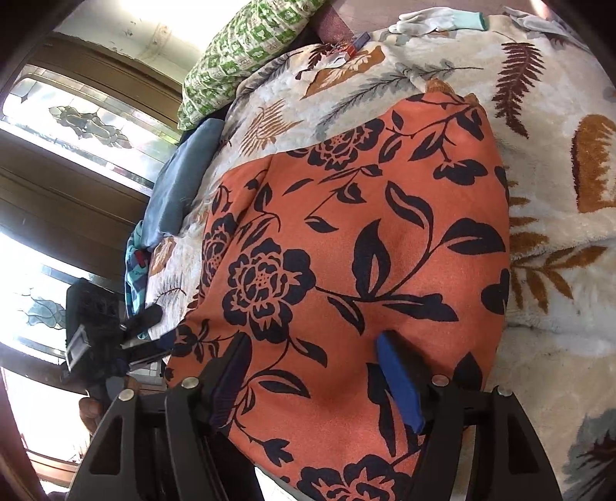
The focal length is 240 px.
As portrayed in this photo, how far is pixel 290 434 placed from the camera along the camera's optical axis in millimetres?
107

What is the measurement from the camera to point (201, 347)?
0.178m

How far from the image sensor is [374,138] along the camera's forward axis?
0.479 feet

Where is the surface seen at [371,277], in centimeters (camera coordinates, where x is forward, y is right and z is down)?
(10.9, 2.8, 0.3)

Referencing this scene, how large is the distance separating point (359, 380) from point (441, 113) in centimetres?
15.9

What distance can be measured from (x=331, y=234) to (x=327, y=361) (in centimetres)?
6.7

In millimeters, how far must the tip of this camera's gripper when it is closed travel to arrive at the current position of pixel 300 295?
24

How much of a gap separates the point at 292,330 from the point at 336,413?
0.171ft

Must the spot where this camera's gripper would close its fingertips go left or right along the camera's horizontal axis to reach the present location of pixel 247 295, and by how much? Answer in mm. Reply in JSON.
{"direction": "left", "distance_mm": 47}

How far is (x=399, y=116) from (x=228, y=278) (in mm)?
176

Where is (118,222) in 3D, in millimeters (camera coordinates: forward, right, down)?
(770, -864, -217)

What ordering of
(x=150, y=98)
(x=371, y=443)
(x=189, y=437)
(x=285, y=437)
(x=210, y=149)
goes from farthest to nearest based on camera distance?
1. (x=150, y=98)
2. (x=210, y=149)
3. (x=285, y=437)
4. (x=371, y=443)
5. (x=189, y=437)

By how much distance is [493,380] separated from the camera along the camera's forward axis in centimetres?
9.1

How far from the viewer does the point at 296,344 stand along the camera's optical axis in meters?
0.126

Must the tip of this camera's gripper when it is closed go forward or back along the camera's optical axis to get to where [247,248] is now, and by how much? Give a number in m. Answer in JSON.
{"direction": "forward", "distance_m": 0.045}

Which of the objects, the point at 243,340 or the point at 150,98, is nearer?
the point at 243,340

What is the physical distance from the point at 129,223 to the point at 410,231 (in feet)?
3.747

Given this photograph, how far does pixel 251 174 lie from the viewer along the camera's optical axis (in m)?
0.203

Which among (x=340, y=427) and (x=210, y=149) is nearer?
(x=340, y=427)

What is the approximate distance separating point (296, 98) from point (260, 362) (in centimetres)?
41.5

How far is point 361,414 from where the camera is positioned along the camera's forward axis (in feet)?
0.303

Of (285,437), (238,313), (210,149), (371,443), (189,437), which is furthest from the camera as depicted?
(210,149)

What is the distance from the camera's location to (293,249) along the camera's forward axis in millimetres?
144

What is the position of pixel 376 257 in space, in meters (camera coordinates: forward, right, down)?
(0.109, 0.030, -0.007)

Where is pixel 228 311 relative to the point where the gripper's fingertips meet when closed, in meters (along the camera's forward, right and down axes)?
(0.040, -0.064, -0.006)

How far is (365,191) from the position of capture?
127mm

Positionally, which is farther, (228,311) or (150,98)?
(150,98)
